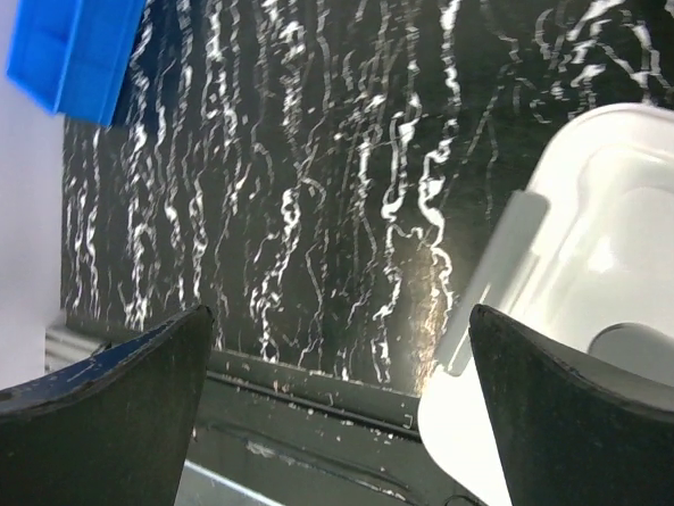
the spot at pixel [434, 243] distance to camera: 41 cm.
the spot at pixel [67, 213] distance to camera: 80 cm.
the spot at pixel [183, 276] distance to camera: 62 cm.
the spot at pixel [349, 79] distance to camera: 46 cm.
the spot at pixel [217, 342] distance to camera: 58 cm.
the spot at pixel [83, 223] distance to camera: 77 cm.
